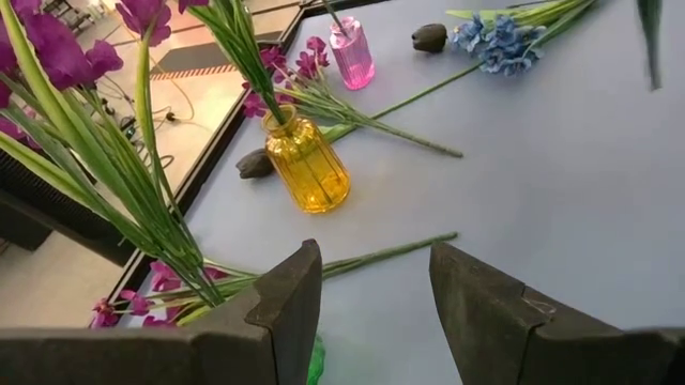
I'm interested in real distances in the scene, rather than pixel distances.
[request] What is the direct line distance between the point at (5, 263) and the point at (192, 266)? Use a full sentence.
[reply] The distance separating the point at (5, 263) and the point at (192, 266) is roughly 276.1 cm.
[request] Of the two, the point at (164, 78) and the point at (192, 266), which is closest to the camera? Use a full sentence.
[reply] Looking at the point at (164, 78) and the point at (192, 266), the camera sits closer to the point at (192, 266).
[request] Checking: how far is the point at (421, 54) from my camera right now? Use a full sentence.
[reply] From the viewpoint of this photo, the point at (421, 54) is 48.2 cm away.
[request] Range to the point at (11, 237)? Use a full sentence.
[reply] The point at (11, 237) lies at roughly 202.4 cm from the camera.
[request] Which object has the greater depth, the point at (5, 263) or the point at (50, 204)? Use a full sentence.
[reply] Looking at the point at (5, 263) and the point at (50, 204), the one further back is the point at (5, 263).
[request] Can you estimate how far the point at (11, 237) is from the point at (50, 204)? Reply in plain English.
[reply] Straight-line distance, the point at (50, 204) to the point at (11, 237): 143.4 cm.
